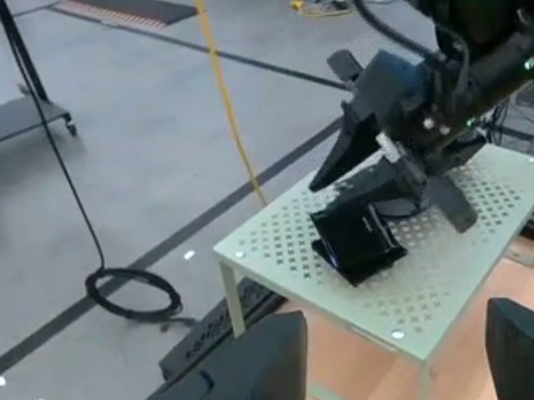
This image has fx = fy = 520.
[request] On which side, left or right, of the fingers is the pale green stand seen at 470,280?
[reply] right
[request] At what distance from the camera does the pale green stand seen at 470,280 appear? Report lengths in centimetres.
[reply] 45.2
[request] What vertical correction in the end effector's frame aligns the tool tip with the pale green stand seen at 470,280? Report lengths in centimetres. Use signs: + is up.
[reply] -14.2
